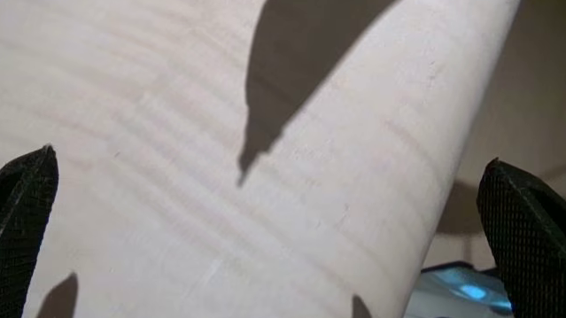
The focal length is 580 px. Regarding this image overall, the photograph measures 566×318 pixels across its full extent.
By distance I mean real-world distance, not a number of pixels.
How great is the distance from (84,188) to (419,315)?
0.641 metres

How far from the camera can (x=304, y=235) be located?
0.716ft

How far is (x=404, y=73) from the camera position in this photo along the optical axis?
264 millimetres

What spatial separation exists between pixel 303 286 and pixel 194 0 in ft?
0.443

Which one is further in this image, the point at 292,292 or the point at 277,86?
the point at 277,86

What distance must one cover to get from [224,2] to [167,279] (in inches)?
5.10

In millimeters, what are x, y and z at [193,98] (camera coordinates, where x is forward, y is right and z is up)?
(235, -38, 24)

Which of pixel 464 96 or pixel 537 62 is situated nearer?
pixel 464 96

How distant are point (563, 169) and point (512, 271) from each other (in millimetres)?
1248

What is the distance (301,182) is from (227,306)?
58mm

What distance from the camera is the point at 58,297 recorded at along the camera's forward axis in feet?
0.614

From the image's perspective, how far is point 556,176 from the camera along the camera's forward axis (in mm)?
1229

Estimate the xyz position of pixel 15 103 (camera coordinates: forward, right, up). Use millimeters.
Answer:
(216, -105, 22)

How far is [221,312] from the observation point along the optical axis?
19.8 cm

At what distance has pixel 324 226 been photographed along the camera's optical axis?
0.727 ft

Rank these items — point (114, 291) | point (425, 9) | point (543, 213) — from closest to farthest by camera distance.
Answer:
1. point (543, 213)
2. point (114, 291)
3. point (425, 9)

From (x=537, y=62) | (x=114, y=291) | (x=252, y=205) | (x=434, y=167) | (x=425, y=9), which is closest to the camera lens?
(x=114, y=291)

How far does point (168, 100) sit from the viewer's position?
0.232 metres

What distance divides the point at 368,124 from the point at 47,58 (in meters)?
0.136

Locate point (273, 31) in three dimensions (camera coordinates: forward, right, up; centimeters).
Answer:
(25.9, -0.6, 5.6)

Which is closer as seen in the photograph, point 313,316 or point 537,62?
point 313,316

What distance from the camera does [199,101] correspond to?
0.769 feet

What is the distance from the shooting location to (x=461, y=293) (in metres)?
0.795
